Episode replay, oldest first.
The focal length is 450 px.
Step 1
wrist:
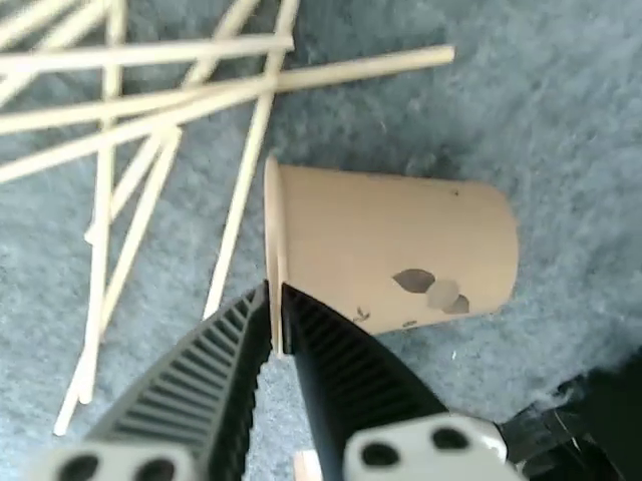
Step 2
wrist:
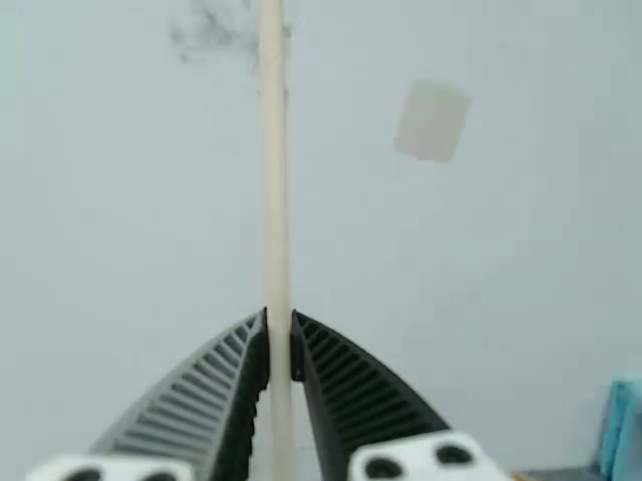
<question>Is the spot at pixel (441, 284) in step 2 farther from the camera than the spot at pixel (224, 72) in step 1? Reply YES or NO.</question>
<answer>YES</answer>
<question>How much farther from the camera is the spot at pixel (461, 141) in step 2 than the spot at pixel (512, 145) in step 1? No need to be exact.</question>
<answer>0.19 m</answer>
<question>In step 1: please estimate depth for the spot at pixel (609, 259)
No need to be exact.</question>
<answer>Roughly 0.22 m</answer>
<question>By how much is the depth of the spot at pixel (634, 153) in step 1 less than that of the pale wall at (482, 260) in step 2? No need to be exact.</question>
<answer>0.23 m</answer>
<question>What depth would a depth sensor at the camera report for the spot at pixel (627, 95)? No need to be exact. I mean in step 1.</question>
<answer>Roughly 0.19 m</answer>
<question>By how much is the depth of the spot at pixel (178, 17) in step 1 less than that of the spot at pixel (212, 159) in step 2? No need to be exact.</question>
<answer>0.18 m</answer>
